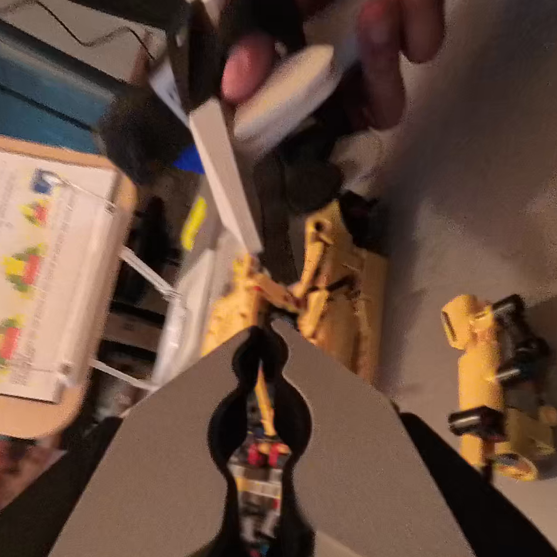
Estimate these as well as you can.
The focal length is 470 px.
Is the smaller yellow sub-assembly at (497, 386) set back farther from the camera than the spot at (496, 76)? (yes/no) no
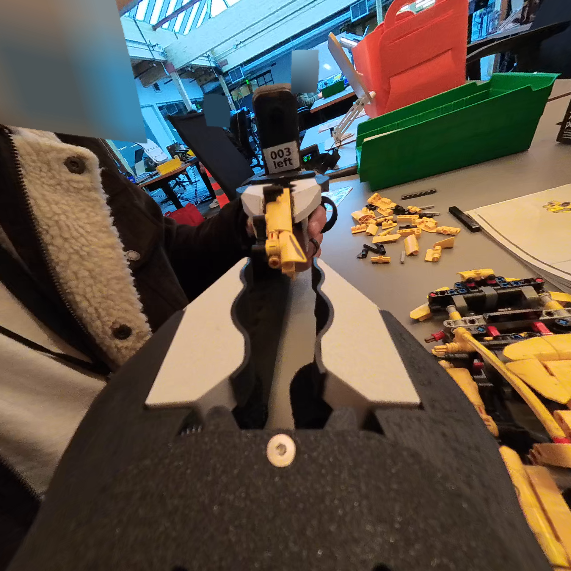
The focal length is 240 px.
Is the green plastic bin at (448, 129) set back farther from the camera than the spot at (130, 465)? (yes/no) yes
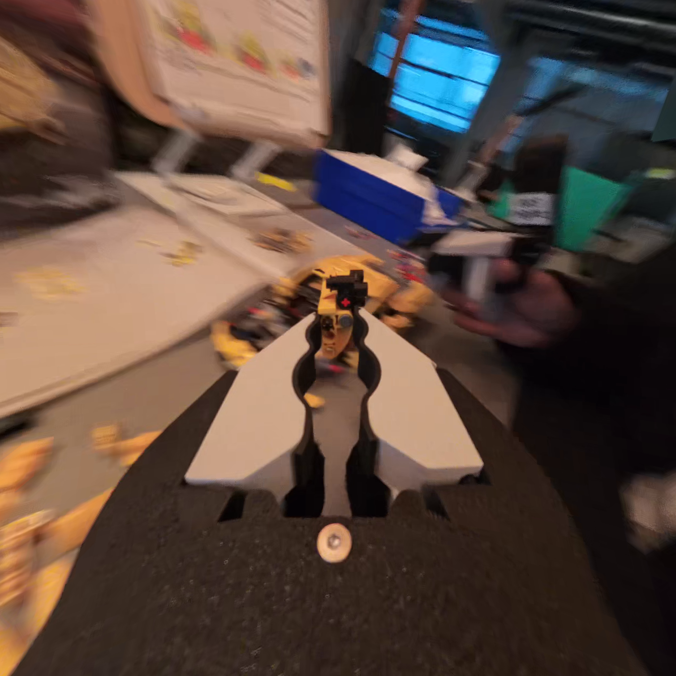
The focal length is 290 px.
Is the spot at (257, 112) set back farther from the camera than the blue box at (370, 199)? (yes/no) no
